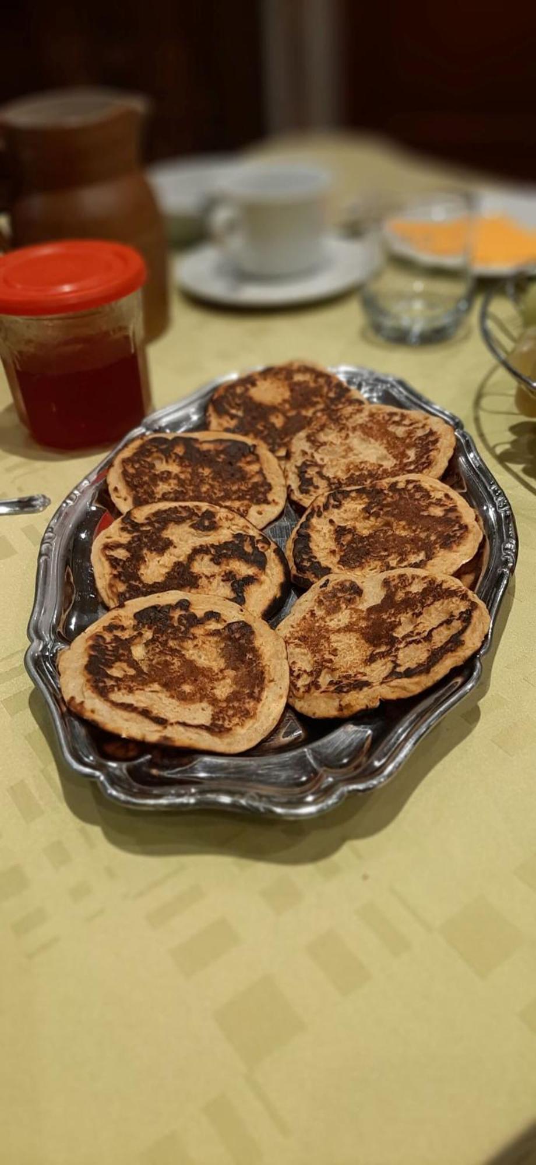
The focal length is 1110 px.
For a two-finger grasp, how wide is the white coffee cup (inches)? Roughly is fine.
4in
For the log: distance between the white saucer at pixel (272,291) and the white coffee cup at pixel (272,219) (inches)? Roughly is fine.
2in
Work out how long the white saucer at pixel (272,291) is. [inches] Roughly is fine.
6in
What's the biggest dimension of the golden brown pancake at pixel (179,672) (inches)? Roughly is fine.
4in
